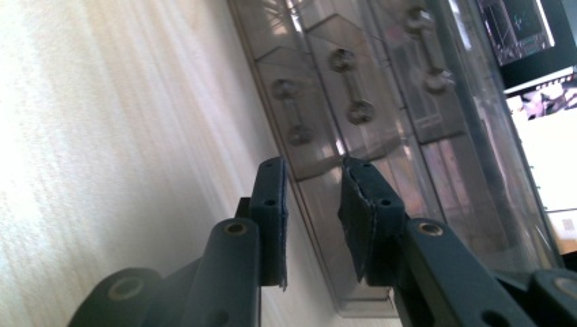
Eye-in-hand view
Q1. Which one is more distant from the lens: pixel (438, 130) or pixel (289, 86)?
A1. pixel (289, 86)

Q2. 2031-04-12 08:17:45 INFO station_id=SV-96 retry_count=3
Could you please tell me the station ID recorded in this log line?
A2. SV-96

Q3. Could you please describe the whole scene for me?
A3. Two dark gripper fingers reach in from the bottom of the view, over a light surface with a wood-like grain. Beyond them is a clear plastic case with dumbbell-shaped details in its sections. Part of a dark screen and a very bright area can be seen at the upper right.

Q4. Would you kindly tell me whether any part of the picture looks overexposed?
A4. Yes, the area at the right edge is washed out to white, and the left side is very bright too.

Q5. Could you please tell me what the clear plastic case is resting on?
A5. It is resting on a pale surface with a wood-like grain.

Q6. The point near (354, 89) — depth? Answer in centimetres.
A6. approximately 13.9 centimetres

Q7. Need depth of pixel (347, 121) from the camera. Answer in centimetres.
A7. approximately 14.5 centimetres

